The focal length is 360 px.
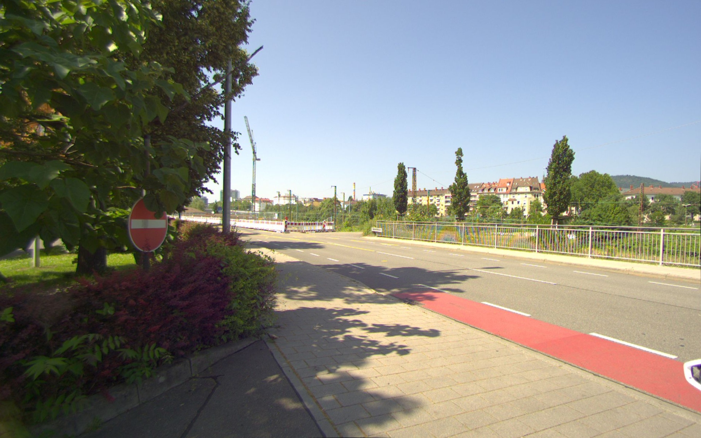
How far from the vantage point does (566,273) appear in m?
10.3

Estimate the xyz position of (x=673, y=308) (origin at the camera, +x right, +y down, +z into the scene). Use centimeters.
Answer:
(560, 146, 630)

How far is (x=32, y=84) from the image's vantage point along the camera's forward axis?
246 centimetres

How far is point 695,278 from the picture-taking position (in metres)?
10.3

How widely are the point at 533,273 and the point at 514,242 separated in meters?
9.17

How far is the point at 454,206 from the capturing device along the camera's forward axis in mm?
24763

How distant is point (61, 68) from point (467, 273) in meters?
9.48

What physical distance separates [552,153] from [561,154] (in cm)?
41

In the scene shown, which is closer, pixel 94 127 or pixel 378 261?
pixel 94 127

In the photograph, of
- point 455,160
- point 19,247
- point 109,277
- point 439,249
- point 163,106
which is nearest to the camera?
point 19,247

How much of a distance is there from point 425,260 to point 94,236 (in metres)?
10.3

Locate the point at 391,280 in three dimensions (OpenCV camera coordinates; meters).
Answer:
(0.95, 1.39, 8.84)

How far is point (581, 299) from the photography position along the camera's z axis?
700 centimetres

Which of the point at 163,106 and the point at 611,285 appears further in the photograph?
the point at 611,285

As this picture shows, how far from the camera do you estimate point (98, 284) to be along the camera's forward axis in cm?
563

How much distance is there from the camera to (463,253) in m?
15.6

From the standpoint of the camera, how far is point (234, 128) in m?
7.94

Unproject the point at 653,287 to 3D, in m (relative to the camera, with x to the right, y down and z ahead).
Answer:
(6.88, 1.45, 8.23)

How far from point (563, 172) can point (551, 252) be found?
15.3 feet

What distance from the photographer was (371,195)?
53.8 metres

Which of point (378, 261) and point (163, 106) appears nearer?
point (163, 106)

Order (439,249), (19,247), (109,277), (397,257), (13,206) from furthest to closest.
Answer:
(439,249), (397,257), (109,277), (19,247), (13,206)

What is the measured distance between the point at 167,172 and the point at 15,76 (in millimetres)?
1494
